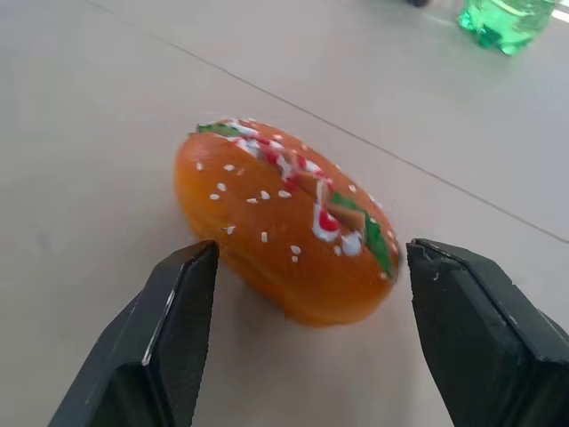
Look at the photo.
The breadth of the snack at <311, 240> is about 4.5 centimetres.
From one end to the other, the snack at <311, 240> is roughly 7.9 centimetres.
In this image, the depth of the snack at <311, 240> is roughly 9.3 centimetres.
